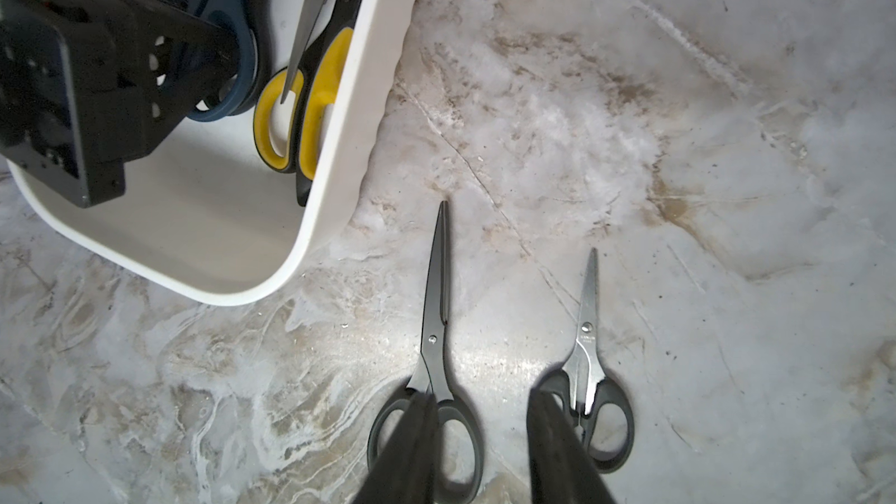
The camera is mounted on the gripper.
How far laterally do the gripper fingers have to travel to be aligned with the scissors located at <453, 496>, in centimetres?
left: 2.1 cm
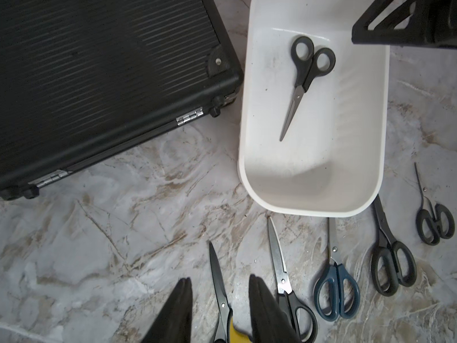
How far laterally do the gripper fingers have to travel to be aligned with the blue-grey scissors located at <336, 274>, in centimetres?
right: 15.7 cm
